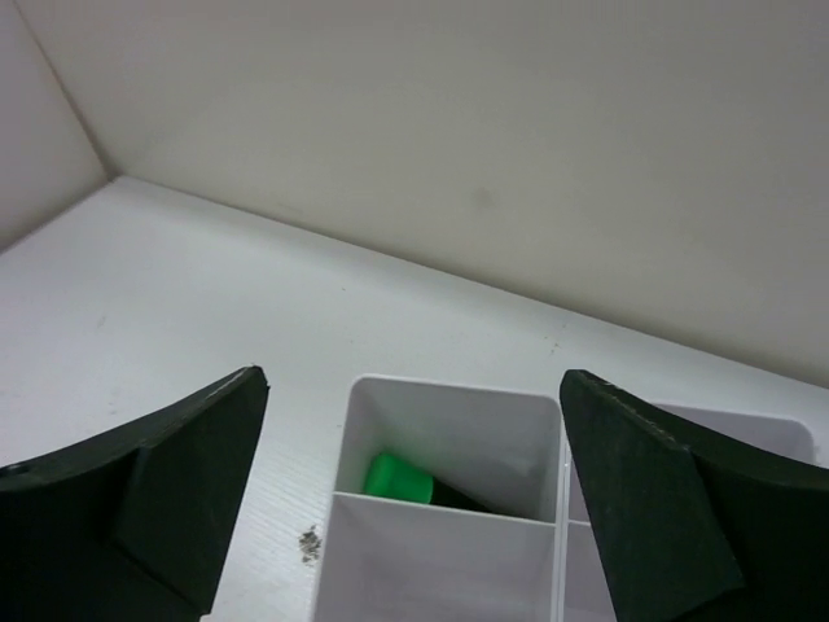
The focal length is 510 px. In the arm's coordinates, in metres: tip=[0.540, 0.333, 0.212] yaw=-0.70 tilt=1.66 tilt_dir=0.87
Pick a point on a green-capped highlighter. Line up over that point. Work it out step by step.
Green-capped highlighter: at (393, 478)
Going straight down, the gripper lands at: (424, 524)
Error right in the picture ≈ -0.015 m
Error up in the picture ≈ 0.025 m
Picture right, in the arm's axes = (cos(yaw), sin(yaw)) = (cos(-0.70), sin(-0.70)) = (0.765, -0.644)
Picture up, in the arm's axes = (-sin(yaw), cos(yaw)) = (0.644, 0.765)
Move = error right × picture right + error up × picture up = -0.015 × (0.765, -0.644) + 0.025 × (0.644, 0.765) = (0.005, 0.029) m
Goal = tip + move = (0.540, 0.333) + (0.005, 0.029) = (0.545, 0.362) m
Distance to move = √(0.005² + 0.029²) = 0.029 m
Lined up before moving (within 0.02 m)? 0.029 ≥ 0.02, so no
